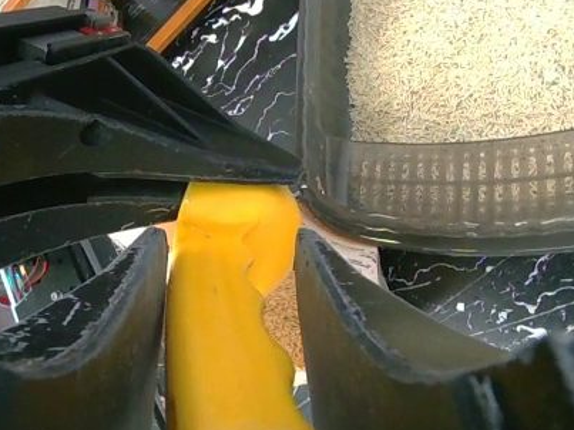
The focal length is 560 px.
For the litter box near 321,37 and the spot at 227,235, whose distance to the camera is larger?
The litter box near 321,37
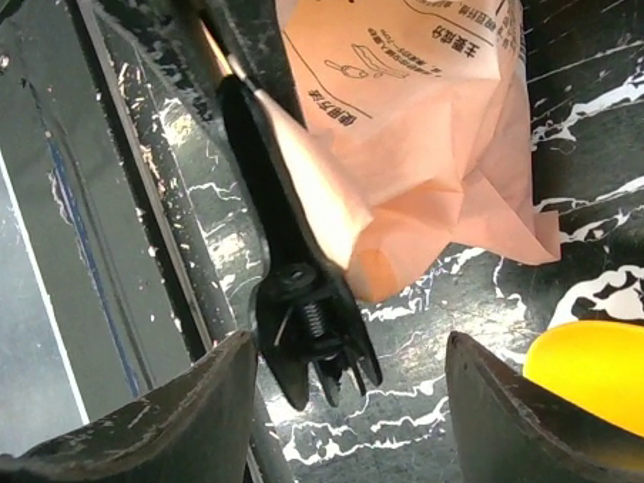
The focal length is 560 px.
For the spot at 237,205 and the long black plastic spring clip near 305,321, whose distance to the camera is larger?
The spot at 237,205
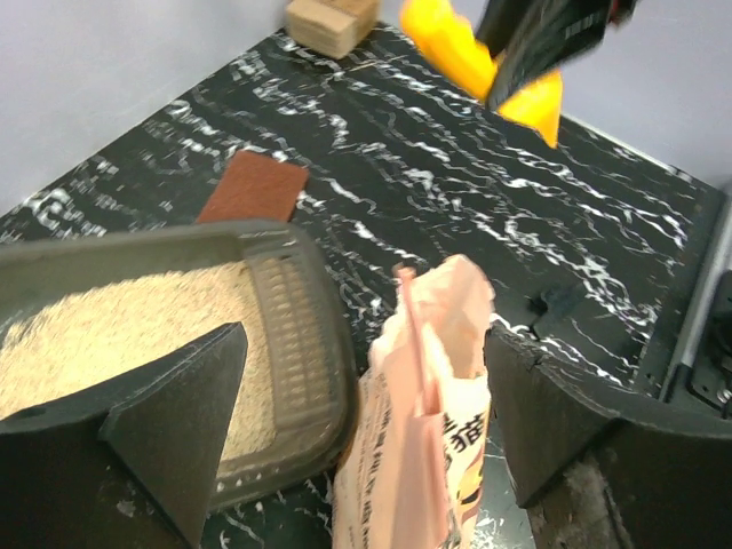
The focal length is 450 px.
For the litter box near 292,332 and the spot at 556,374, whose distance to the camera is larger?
The litter box near 292,332
